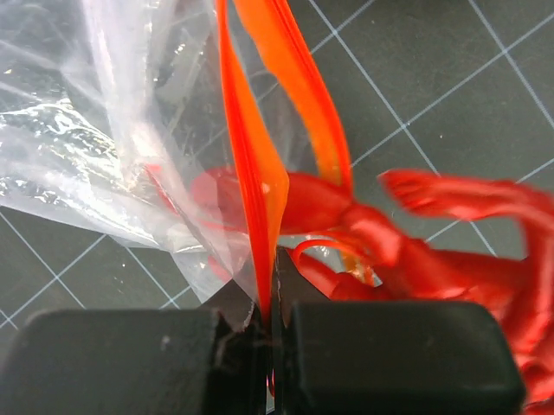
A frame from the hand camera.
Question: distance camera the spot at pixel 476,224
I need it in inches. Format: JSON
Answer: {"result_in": 13.2}

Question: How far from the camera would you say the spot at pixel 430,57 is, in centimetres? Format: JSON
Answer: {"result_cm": 30.7}

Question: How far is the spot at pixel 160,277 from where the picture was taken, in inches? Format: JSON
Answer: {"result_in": 15.6}

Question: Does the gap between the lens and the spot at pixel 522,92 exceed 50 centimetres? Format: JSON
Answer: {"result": false}

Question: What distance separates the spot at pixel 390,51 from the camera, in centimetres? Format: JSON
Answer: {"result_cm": 31.0}

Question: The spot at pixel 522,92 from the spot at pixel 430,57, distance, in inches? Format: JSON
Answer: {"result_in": 3.5}

